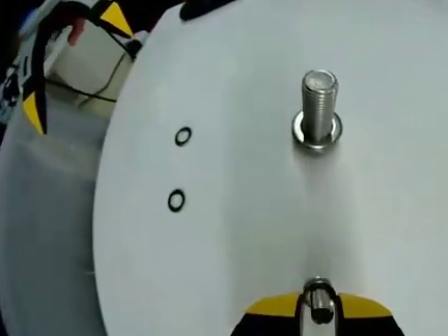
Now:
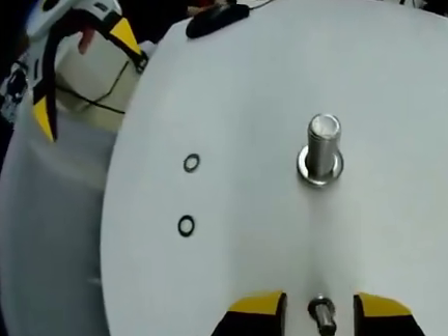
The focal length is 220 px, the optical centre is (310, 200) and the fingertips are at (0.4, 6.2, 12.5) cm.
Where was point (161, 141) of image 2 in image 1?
[153, 119]
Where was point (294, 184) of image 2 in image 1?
[289, 150]
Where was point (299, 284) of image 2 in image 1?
[296, 260]
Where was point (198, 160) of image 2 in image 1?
[190, 133]
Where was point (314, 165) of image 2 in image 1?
[310, 128]
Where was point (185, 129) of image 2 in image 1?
[177, 106]
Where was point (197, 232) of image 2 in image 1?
[188, 207]
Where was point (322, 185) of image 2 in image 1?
[319, 149]
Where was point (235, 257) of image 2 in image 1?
[227, 233]
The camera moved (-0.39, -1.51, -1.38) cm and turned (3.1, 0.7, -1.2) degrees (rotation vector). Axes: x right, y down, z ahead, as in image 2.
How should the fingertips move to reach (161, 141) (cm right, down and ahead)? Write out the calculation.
Same point in image 1: (153, 119)
Lens distortion: too large to triangulate
Depth ≈ 19.4 cm
Right of the camera ≈ -16.2 cm
Down from the camera ≈ -6.4 cm
From the fingertips = (right, down, depth) - fingertips = (-16.2, -6.4, 19.4) - (0.4, 6.2, 12.5) = (-16.6, -12.6, 6.9) cm
Between the fingers? no
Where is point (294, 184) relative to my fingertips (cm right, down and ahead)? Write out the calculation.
Same point in image 1: (289, 150)
Lens distortion: small
With the camera's turn undone = (289, 150) rotated by (-3.1, -0.7, 1.2) degrees = (287, 162)
Disparity in y = 162 - 184 = -22 px
Pixels from centre = 162 - 200 = -38 px
Depth = (focal length · move down - pixels from centre · move ahead) / disparity = (220 · (-1.51) - (-38) · (-1.38)) / (-22) = (-332.2 - 52.44) / (-22) = -384.64 / (-22) = 17.5 cm
Right of the camera = (x - centre x) · depth / focal length = (294 - 310) · 17.5 / 220 = -1.3 cm
Down from the camera = (y - centre y) · depth / focal length = (184 - 200) · 17.5 / 220 = -1.3 cm
From the fingertips = (right, down, depth) - fingertips = (-1.3, -1.3, 17.5) - (0.4, 6.2, 12.5) = (-1.7, -7.5, 5.0) cm
Between the fingers? no
